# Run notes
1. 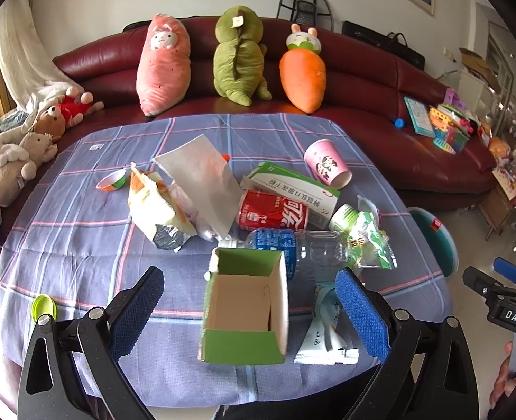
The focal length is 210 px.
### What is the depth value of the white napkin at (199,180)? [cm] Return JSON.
{"answer_cm": 28.7}

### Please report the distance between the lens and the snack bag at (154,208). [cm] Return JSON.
{"answer_cm": 20.0}

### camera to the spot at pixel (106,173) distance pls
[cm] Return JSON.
{"answer_cm": 37.7}

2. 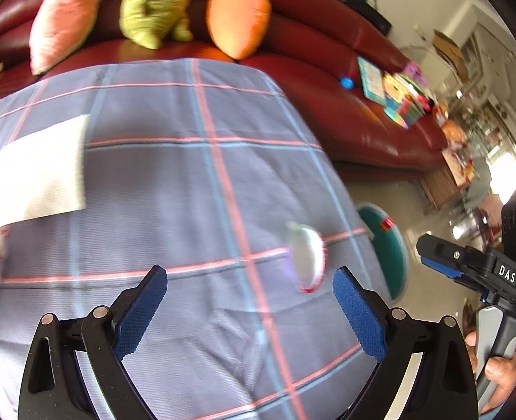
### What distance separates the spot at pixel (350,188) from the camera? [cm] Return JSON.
{"answer_cm": 115.1}

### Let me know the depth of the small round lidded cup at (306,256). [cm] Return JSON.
{"answer_cm": 22.3}

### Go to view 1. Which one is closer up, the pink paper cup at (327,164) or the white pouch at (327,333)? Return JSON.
{"answer": "white pouch"}

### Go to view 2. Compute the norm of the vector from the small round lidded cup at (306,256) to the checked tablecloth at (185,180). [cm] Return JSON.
{"answer_cm": 15.7}

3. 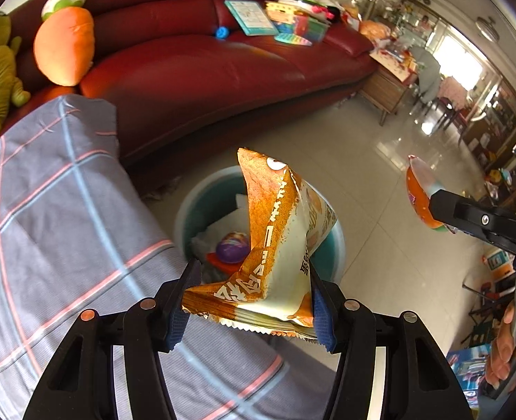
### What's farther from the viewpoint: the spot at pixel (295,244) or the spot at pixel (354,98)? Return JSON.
{"answer": "spot at pixel (354,98)"}

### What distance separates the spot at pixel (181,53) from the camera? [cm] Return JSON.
{"answer_cm": 49.4}

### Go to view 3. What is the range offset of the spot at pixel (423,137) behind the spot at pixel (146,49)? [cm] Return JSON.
{"answer_cm": 118.8}

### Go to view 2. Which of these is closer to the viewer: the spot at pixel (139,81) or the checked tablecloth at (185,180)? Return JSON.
{"answer": "checked tablecloth at (185,180)"}

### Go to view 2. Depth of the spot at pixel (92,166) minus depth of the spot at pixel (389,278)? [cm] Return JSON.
{"answer_cm": -25.0}

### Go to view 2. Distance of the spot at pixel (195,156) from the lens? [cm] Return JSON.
{"answer_cm": 24.5}

